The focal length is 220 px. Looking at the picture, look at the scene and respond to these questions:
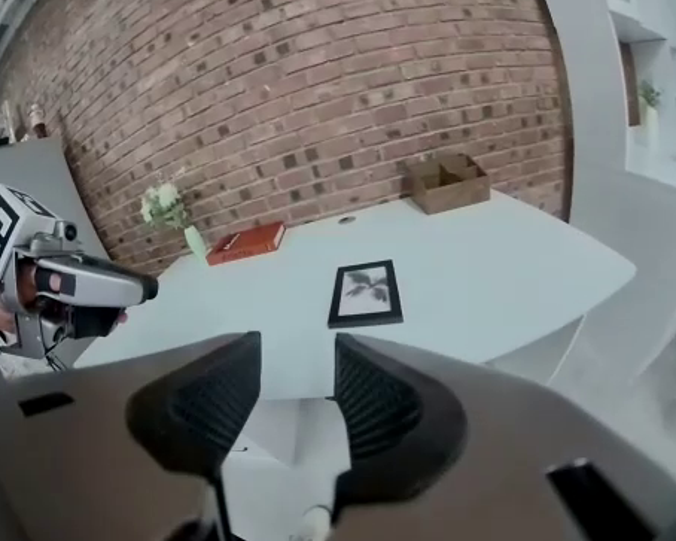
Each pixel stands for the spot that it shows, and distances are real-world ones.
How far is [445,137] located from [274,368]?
0.807 metres

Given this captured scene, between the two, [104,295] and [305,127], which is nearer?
[104,295]

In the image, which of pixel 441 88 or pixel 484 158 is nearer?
pixel 441 88

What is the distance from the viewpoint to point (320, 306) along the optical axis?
418 mm

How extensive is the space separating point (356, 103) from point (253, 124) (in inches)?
13.31

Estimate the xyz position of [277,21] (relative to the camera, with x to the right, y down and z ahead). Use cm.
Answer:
(-15.5, -74.3, 41.3)

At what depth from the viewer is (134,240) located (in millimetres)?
786

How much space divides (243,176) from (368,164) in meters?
0.430

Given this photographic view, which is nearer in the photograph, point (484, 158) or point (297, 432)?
point (297, 432)

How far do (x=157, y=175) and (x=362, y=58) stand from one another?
0.849m

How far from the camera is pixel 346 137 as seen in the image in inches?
25.14

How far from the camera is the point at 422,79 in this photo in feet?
1.792

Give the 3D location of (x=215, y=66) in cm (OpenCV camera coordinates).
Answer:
(-37.7, -64.1, 46.7)

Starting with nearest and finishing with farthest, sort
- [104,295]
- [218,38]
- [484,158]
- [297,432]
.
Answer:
[104,295]
[297,432]
[218,38]
[484,158]

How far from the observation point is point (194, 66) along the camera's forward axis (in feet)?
1.487

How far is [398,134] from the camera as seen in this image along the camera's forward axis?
0.641 meters

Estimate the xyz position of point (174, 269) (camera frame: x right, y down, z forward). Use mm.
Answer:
(-619, 16, 737)

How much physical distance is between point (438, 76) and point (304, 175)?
55.5cm

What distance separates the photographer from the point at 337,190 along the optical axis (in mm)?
730

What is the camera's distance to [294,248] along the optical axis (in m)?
0.646

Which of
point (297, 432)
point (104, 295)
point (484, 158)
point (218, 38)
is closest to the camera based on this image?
point (104, 295)

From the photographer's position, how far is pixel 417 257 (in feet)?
1.520

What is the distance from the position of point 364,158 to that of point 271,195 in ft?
1.114
